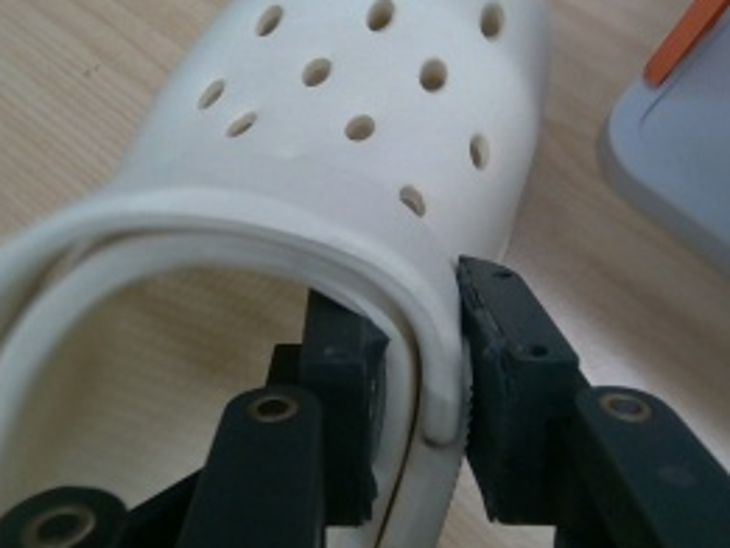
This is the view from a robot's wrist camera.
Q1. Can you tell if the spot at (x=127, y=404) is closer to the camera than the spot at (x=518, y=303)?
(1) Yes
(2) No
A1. (2) No

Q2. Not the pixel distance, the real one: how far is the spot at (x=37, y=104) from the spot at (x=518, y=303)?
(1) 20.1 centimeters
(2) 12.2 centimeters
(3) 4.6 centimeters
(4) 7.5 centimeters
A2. (1) 20.1 centimeters

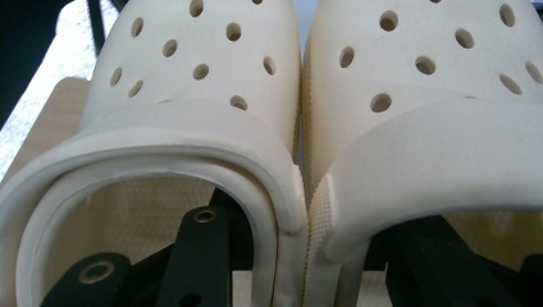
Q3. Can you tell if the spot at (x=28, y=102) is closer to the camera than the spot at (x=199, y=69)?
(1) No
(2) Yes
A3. (1) No

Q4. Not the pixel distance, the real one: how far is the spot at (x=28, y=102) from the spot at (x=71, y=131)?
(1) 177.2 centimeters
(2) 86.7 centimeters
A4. (2) 86.7 centimeters

